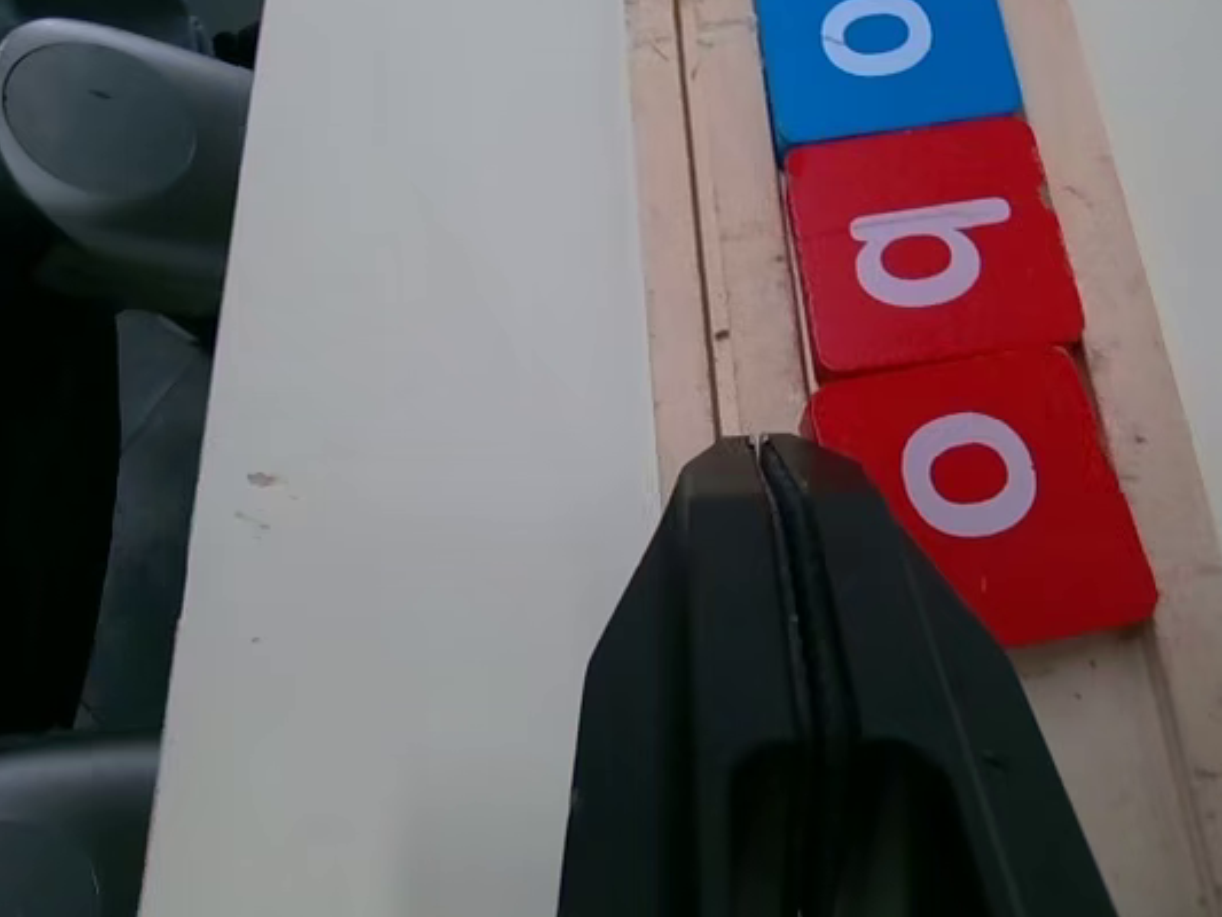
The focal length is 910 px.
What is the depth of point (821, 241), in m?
0.109
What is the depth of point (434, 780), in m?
0.115
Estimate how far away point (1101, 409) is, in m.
0.105
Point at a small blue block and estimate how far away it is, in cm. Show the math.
Pixel: (879, 28)
Edge pixels: (764, 53), (1000, 17)
Size in pixels = sqrt((1000 - 764)**2 + (53 - 17)**2) = 239 px
Physical size ~ 3.1 cm
Distance = focal length * physical size / size in pixels = 910 * 3.1 / 239 = 11.8 cm
